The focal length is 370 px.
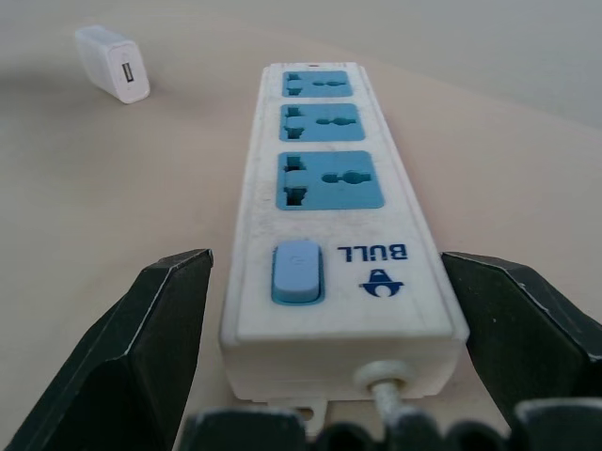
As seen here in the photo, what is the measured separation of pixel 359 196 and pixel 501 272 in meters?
0.044

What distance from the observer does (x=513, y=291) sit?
70 millimetres

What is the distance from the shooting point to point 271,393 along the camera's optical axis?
8.7cm

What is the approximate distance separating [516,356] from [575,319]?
0.012 m

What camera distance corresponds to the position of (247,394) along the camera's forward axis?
0.087 meters

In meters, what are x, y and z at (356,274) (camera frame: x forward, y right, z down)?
(0.086, 0.014, 0.012)

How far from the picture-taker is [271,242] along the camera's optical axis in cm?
9.5

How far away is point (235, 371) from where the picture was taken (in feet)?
0.261

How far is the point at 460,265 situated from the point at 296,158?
6.1 centimetres

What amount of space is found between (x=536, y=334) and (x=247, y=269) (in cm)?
5.9

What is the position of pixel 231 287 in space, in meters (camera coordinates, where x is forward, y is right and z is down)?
(0.084, -0.014, 0.014)

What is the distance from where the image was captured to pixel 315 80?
0.557 feet

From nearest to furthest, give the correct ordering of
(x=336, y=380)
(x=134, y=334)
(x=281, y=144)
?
(x=134, y=334) < (x=336, y=380) < (x=281, y=144)

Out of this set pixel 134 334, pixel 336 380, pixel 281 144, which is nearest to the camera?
pixel 134 334

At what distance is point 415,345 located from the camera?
77 millimetres

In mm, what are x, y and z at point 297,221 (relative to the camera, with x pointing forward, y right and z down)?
(100, 0, -1)

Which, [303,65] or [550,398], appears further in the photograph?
[303,65]

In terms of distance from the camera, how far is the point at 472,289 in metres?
0.084

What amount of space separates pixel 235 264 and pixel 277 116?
0.251ft

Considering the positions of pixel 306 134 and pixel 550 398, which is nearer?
pixel 550 398

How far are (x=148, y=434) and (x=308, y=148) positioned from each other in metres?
0.094

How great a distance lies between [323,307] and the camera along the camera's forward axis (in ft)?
0.264

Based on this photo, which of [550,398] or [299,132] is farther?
[299,132]
